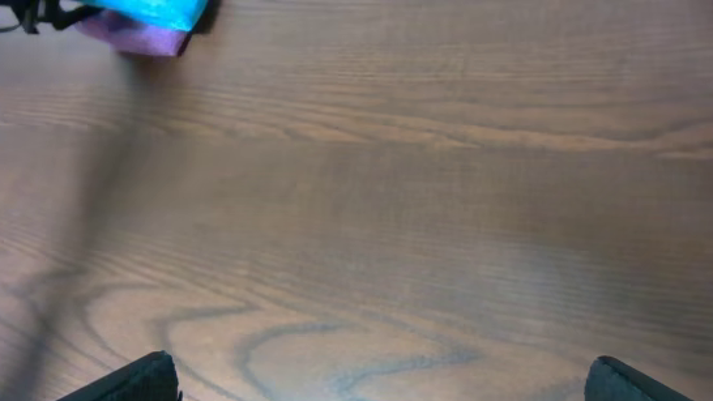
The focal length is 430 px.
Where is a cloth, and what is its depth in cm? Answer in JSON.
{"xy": [137, 38], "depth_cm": 55.7}
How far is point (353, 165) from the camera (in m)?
0.41
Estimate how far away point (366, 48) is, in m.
0.47
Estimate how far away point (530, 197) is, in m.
0.35
